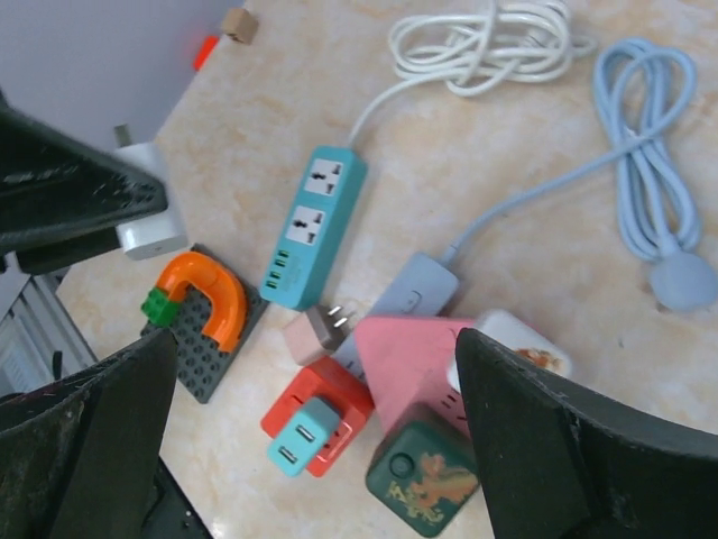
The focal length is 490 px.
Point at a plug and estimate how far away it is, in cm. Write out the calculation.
Pixel: (314, 334)
Edge pixels: (287, 347), (345, 318)
Apparent size = sqrt((345 - 287)^2 + (347 - 318)^2) = 65 px
True size ≈ 5.9 cm
Distance = focal length * true size / apparent size = 490 * 5.9 / 65 = 44.5 cm
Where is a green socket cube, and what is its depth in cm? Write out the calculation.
Pixel: (420, 476)
Edge pixels: (392, 510), (457, 430)
Apparent size = sqrt((457 - 392)^2 + (510 - 430)^2) = 103 px
True size ≈ 6.3 cm
Distance = focal length * true size / apparent size = 490 * 6.3 / 103 = 30.0 cm
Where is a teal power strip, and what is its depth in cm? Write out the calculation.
Pixel: (331, 184)
Edge pixels: (284, 305), (345, 148)
Apparent size = sqrt((345 - 284)^2 + (305 - 148)^2) = 168 px
True size ≈ 15.7 cm
Distance = focal length * true size / apparent size = 490 * 15.7 / 168 = 45.8 cm
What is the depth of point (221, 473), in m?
0.47
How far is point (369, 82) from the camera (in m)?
0.50
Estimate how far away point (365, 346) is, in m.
0.37
